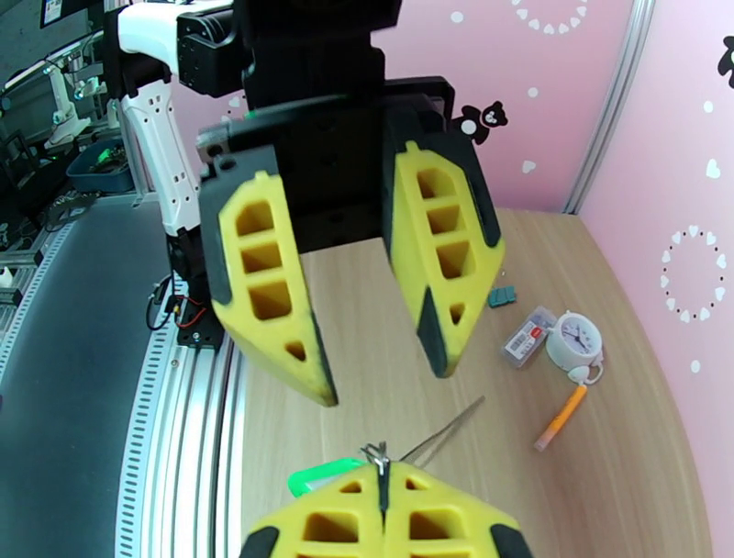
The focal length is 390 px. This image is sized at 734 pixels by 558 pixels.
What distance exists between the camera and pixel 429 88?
0.431 ft

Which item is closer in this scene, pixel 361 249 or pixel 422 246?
pixel 422 246

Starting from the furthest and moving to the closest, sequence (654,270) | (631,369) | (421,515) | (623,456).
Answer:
(654,270)
(631,369)
(623,456)
(421,515)

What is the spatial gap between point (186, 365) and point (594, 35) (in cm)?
98.4

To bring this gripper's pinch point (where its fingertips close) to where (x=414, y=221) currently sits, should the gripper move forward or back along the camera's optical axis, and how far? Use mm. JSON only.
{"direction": "forward", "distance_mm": 21}

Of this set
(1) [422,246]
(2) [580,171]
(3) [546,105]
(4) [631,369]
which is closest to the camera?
(1) [422,246]

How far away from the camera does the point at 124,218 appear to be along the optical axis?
0.66 meters

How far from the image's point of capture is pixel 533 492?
0.41 m

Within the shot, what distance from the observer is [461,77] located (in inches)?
26.27

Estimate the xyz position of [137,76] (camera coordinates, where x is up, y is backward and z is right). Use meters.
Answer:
(0.238, -0.308, -0.273)

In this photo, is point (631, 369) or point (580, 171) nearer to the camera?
point (631, 369)

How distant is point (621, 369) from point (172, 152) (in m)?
0.74

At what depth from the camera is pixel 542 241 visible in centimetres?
74.9

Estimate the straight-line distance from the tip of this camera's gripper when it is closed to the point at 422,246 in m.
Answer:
0.07

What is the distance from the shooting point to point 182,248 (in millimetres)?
425

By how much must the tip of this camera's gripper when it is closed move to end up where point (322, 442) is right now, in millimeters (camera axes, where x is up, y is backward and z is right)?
(-135, -343, -72)

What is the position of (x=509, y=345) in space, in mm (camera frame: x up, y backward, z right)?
(-82, -542, 189)

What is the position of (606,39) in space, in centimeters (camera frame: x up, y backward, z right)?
(55.1, -58.4, 49.6)

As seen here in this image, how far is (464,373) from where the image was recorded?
520mm

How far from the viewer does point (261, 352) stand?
93 millimetres

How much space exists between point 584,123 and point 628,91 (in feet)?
0.48

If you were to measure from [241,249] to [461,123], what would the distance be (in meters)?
0.75

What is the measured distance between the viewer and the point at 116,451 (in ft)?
1.20

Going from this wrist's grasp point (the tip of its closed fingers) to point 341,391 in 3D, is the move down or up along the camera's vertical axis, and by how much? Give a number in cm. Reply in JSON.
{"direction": "down", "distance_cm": 8.2}

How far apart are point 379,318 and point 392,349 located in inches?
2.23

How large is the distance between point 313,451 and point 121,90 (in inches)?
18.80
